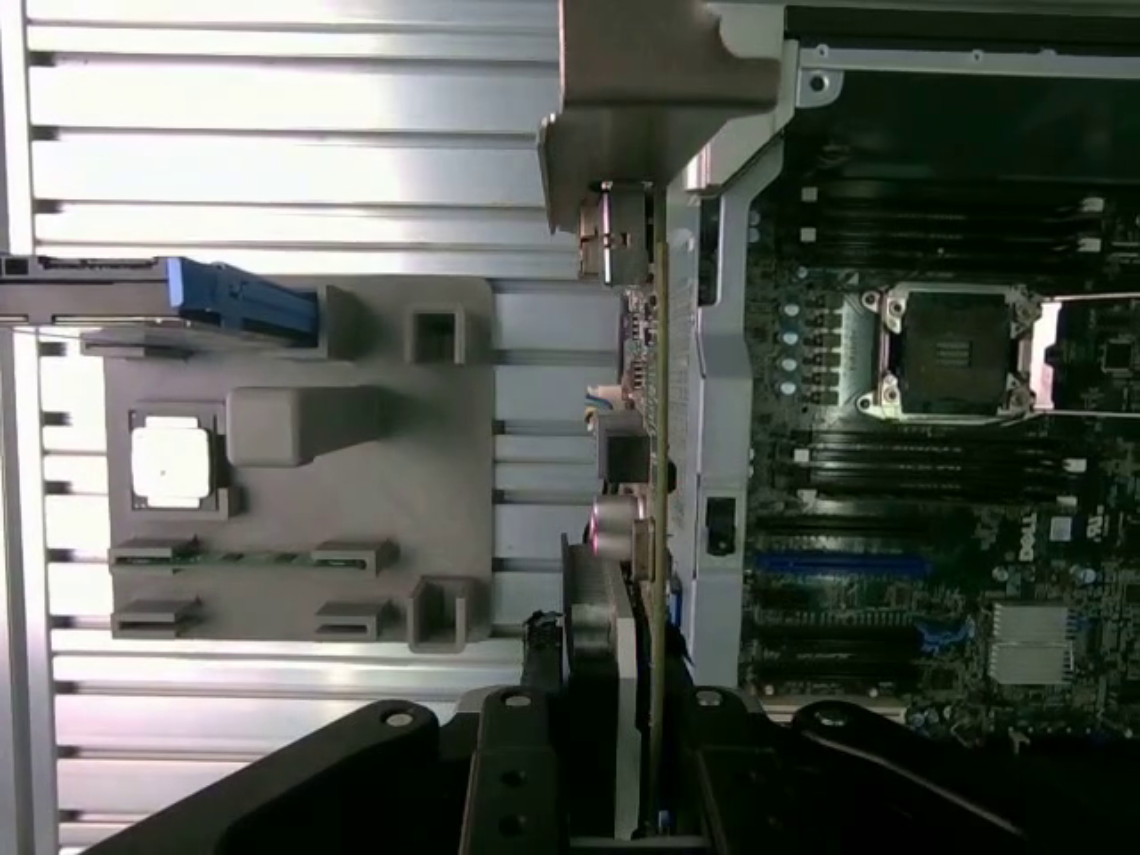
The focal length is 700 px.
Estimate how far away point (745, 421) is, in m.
0.229
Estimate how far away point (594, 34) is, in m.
0.082
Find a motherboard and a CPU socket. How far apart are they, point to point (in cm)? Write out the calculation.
Motherboard: at (944, 560), depth ≈ 38.5 cm
CPU socket: at (952, 348), depth ≈ 37.4 cm
Gap across the image ≈ 11.6 cm
Depth gap = 38.5 - 37.4 = 1.1 cm
Total distance = √(gap across the image² + depth gap²) = √(11.6² + 1.1²) = 11.7 cm
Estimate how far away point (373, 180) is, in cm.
38.8
